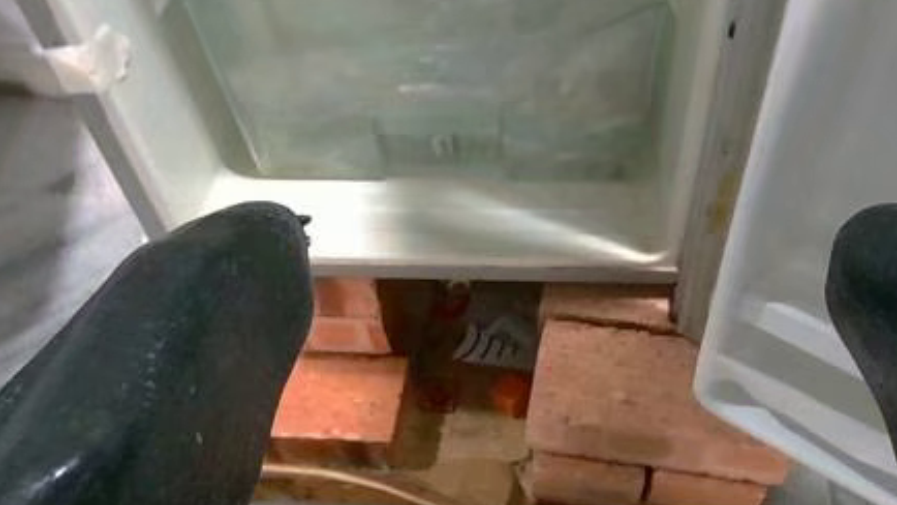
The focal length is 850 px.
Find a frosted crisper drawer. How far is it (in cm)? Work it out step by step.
Position in the image: (375, 71)
Opposite edges: (215, 70), (655, 73)
Apparent size = √((655 − 215)² + (73 − 70)²) = 440 px
Real size ≈ 33.7 cm
Distance from the camera = focal length × real size / apparent size = 850 × 33.7 / 440 = 65.1 cm
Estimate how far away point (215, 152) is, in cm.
70.9
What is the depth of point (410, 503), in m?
0.785
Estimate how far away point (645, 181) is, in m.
0.713
